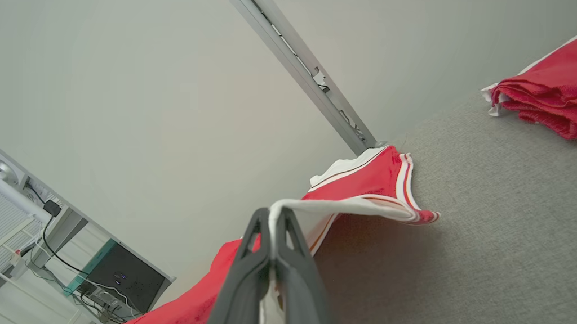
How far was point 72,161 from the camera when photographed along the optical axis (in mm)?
870

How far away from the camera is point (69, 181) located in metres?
0.918

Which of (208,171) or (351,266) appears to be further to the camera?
(208,171)

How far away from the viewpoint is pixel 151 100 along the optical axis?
0.739 m

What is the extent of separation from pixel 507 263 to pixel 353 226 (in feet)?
0.507

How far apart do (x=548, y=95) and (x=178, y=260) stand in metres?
1.124

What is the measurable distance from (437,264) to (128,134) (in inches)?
32.95

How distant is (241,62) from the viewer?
0.679 metres

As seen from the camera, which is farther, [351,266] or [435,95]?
[435,95]

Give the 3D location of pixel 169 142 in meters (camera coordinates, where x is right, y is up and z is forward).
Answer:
(-0.350, 0.059, 0.799)

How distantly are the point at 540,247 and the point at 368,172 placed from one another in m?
0.208

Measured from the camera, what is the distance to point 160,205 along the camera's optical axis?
920 mm

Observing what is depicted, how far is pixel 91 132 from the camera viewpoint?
2.637 feet

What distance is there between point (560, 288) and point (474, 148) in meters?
0.163

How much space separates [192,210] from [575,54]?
0.926 metres

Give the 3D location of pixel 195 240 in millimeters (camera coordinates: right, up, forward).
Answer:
(-337, -287, 987)

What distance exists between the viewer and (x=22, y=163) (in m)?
0.897

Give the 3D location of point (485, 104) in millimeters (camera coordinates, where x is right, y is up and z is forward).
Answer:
(237, 69, 347)

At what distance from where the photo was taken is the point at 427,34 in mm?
613

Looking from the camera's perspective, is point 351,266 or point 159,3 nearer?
point 351,266

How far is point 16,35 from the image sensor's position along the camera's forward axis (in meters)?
0.682

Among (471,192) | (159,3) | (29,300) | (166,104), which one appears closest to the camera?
(471,192)

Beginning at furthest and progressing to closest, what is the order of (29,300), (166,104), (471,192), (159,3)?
(29,300), (166,104), (159,3), (471,192)
